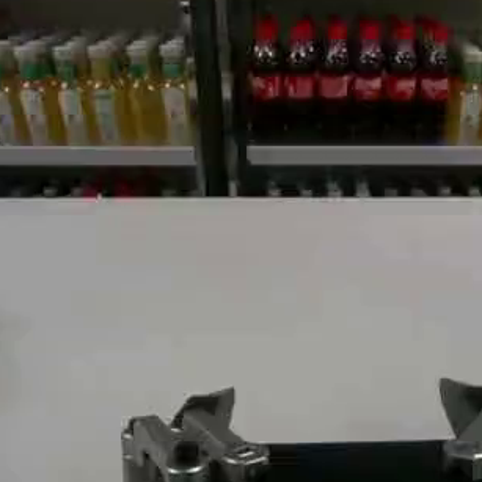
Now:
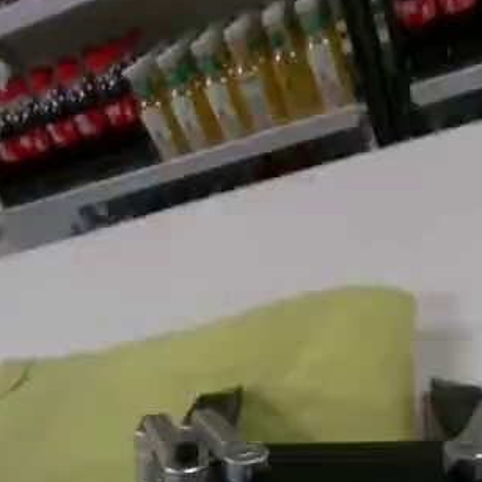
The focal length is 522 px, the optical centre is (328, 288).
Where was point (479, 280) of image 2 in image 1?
[175, 312]
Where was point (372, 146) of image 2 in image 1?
[202, 188]
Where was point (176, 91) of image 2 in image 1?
[28, 84]
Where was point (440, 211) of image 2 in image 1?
[183, 258]
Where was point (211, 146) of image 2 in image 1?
[53, 145]
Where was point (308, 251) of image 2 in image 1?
[73, 265]
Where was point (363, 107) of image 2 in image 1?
[199, 150]
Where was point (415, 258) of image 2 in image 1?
[145, 288]
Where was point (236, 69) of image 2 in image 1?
[93, 83]
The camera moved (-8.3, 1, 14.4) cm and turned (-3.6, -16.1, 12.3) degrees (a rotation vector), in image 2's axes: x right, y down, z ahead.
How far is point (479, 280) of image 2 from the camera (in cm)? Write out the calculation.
Same point in image 1: (175, 312)
Lens distortion: small
Without the rotation = (175, 312) rotated by (3.6, 16.1, -12.3) degrees = (330, 294)
Parallax in x = 330 - 479 = -149 px
Pixels from centre = 330 - 328 = 2 px
Depth = (focal length * move right - pixels from centre * move ahead) / parallax = (522 * (-8.3) - 2 * 14.4) / (-149) = (-4332.6 - 28.8) / (-149) = -4361.4 / (-149) = 29.3 cm
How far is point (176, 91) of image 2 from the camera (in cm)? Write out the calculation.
Same point in image 1: (28, 84)
Lens distortion: small
Without the rotation = (28, 84) rotated by (3.6, 16.1, -12.3) degrees = (160, 120)
Parallax in y = 120 - 91 = 29 px
Pixels from centre = 120 - 288 = -168 px
Depth = (focal length * move down - pixels from centre * move ahead) / parallax = (522 * 1 - (-168) * 14.4) / 29 = (522 - (-2419.2)) / 29 = 2941.2 / 29 = 101.4 cm
